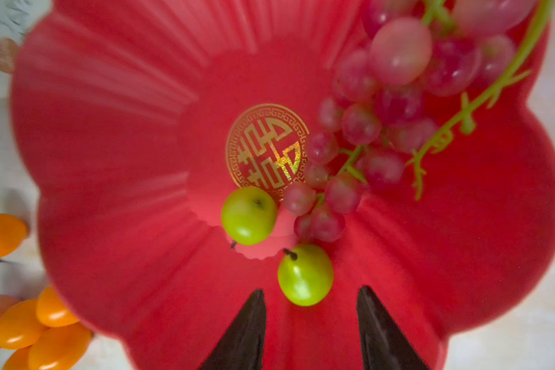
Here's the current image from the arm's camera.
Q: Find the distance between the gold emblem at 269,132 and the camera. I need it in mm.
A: 146 mm
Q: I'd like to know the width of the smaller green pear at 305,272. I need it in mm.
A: 30 mm
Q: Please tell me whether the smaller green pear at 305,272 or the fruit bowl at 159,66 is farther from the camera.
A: The fruit bowl
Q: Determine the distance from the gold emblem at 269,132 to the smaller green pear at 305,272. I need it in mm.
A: 81 mm
